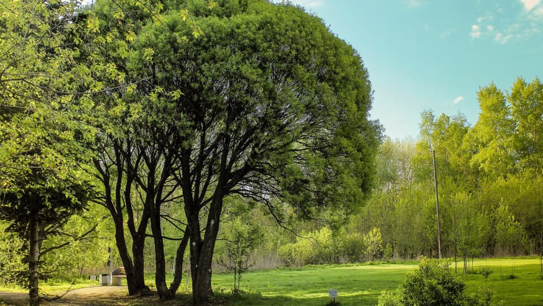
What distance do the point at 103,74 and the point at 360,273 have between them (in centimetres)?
2188

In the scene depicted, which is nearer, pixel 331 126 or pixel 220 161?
pixel 331 126

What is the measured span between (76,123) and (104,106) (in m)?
5.27

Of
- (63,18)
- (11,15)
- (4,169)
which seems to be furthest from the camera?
(63,18)

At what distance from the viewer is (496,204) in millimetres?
34000

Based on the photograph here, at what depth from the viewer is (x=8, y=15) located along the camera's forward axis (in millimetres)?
5488

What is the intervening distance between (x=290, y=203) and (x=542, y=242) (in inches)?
905

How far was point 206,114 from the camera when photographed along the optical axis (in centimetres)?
1366

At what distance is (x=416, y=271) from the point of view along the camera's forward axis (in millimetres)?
6379

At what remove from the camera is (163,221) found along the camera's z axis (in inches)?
1090

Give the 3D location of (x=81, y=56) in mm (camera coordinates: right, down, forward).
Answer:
(-6153, -3127, 12117)

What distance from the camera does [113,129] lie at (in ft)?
32.4

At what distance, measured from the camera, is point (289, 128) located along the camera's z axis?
13000mm

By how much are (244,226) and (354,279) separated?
9.79 m

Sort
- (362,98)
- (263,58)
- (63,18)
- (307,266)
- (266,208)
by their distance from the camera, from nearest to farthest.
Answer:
(63,18) → (263,58) → (362,98) → (266,208) → (307,266)

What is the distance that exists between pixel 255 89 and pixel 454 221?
64.0 ft

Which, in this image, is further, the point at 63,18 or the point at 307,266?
the point at 307,266

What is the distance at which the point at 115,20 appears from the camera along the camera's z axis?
1151 centimetres

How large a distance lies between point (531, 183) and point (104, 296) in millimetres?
35261

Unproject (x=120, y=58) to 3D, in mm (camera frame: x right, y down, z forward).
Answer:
(-4922, -3075, 12203)

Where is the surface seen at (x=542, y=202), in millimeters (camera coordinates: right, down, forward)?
(22033, 4029, 30422)

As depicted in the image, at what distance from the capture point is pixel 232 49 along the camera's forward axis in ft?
38.6

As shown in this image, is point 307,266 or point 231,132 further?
point 307,266
